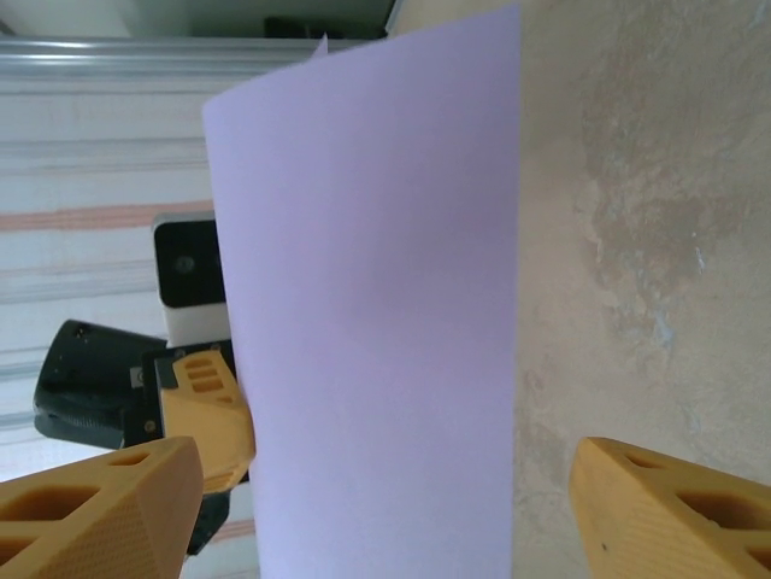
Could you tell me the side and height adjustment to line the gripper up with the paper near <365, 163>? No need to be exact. 0.00 m left, 0.05 m up
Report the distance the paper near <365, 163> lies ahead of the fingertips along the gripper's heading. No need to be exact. 0.04 m
